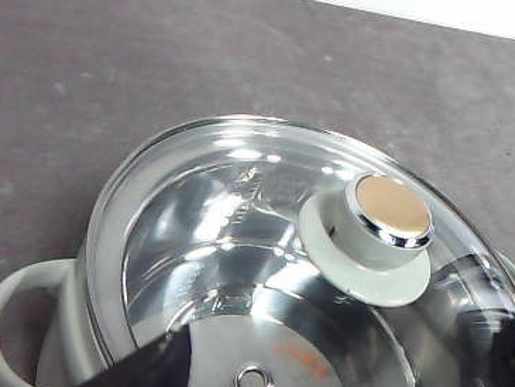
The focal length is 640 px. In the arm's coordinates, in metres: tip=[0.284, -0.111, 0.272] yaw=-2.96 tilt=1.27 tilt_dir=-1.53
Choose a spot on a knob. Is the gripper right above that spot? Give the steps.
Knob: pixel (383, 228)
Going straight down, the gripper lands: below the image
Offset right in the image ≈ 0.047 m
Offset up in the image ≈ 0.125 m
Image right, in the arm's axes = (cos(yaw), sin(yaw)) = (cos(-2.96), sin(-2.96)) = (-0.984, -0.181)
Image up, in the arm's axes = (-sin(yaw), cos(yaw)) = (0.181, -0.984)
Move = offset right * image right + offset up * image up = 0.047 * (-0.984, -0.181) + 0.125 * (0.181, -0.984) = (-0.024, -0.132) m
Target = tip + move = (0.284, -0.111) + (-0.024, -0.132) = (0.260, -0.243) m
Distance to move = sqrt((-0.024)^2 + (-0.132)^2) = 0.134 m
Lined up (within 0.02 m)? 0.134 >= 0.02, so no
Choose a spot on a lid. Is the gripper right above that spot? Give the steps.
Lid: pixel (291, 312)
Going straight down, the gripper lands: below the image
Offset right in the image ≈ 0.052 m
Offset up in the image ≈ 0.192 m
Image right, in the arm's axes = (cos(yaw), sin(yaw)) = (cos(-2.96), sin(-2.96)) = (-0.984, -0.181)
Image up, in the arm's axes = (-sin(yaw), cos(yaw)) = (0.181, -0.984)
Move = offset right * image right + offset up * image up = 0.052 * (-0.984, -0.181) + 0.192 * (0.181, -0.984) = (-0.016, -0.198) m
Target = tip + move = (0.284, -0.111) + (-0.016, -0.198) = (0.268, -0.309) m
Distance to move = sqrt((-0.016)^2 + (-0.198)^2) = 0.199 m
Lined up (within 0.02 m)? 0.199 >= 0.02, so no
